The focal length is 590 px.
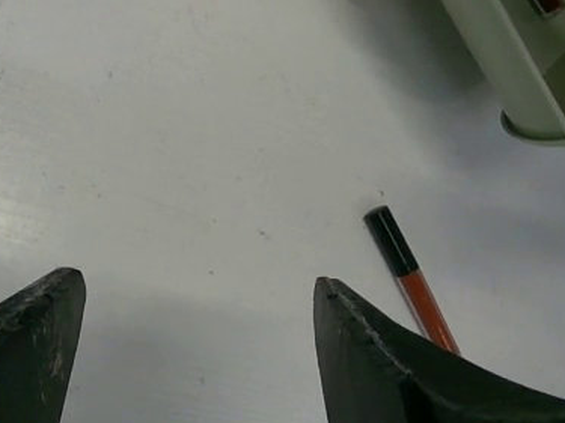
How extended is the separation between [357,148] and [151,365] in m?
0.159

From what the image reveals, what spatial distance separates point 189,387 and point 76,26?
0.172 m

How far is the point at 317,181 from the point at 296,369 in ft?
0.318

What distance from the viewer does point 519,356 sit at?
377 millimetres

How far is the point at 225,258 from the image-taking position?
28.3 cm

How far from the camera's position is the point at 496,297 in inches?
14.60

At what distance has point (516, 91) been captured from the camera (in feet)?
0.932

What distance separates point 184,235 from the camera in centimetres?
27.4

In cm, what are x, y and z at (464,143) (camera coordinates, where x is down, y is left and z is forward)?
(-4.1, -10.8, 36.9)

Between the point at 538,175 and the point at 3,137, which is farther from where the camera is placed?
the point at 538,175

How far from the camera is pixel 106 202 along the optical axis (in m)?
0.256

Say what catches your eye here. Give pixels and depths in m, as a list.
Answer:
- counter [189,35]: 0.284 m

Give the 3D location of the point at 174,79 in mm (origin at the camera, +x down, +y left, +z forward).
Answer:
(-63, 52, 278)

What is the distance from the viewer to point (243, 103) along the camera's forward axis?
29.6cm

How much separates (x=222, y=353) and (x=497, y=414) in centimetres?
22.6

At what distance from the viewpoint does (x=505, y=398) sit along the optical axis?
0.249ft

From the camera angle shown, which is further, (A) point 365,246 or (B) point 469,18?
(A) point 365,246

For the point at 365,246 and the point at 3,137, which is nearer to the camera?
the point at 3,137
